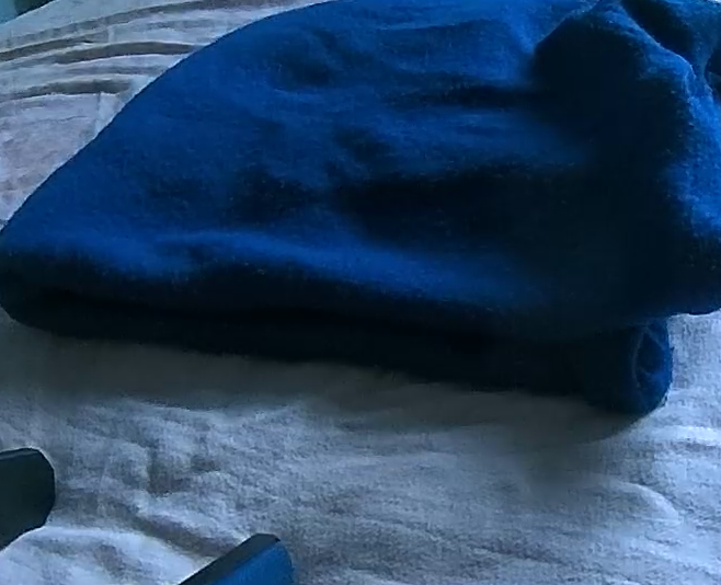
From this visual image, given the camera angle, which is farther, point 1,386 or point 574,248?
point 1,386

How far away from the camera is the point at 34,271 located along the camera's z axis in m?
0.206

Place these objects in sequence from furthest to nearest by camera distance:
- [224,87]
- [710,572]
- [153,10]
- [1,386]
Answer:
[153,10]
[224,87]
[1,386]
[710,572]

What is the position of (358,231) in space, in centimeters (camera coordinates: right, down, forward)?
(-0.1, -1.5, 20.7)

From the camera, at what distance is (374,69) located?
25.7 cm

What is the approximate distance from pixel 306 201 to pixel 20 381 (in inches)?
3.61

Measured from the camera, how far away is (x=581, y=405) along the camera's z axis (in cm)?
16.8

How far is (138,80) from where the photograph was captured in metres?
0.417

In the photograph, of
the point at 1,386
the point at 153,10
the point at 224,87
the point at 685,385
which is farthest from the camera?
the point at 153,10

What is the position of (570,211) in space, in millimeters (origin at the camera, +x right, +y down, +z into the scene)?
(47, -19, 181)

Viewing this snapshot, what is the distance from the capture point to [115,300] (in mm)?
207

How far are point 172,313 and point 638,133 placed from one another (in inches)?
4.79

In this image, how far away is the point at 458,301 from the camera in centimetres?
17.5

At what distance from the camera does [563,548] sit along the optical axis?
13.8 cm

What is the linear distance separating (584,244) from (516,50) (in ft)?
0.319

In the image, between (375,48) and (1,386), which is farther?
(375,48)

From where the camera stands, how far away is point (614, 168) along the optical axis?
0.179 meters

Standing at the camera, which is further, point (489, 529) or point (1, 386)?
point (1, 386)

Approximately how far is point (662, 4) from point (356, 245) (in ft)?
0.375

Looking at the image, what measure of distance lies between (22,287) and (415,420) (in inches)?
4.62

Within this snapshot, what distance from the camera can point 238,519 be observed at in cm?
15.6

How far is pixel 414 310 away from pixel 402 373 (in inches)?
0.61

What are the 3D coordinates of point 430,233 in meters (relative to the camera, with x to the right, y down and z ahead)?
(0.017, -0.014, 0.199)
